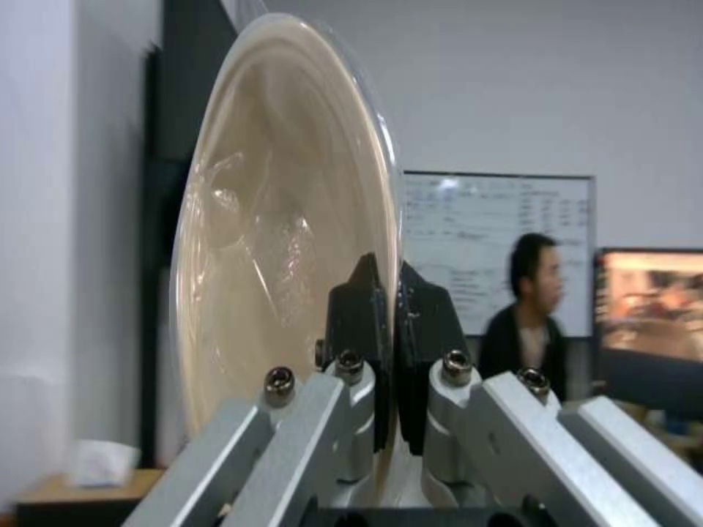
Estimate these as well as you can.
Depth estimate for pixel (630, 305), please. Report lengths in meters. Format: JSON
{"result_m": 1.11}

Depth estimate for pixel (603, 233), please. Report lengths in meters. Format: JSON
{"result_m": 2.62}

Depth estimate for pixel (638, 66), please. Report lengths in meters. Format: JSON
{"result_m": 2.63}

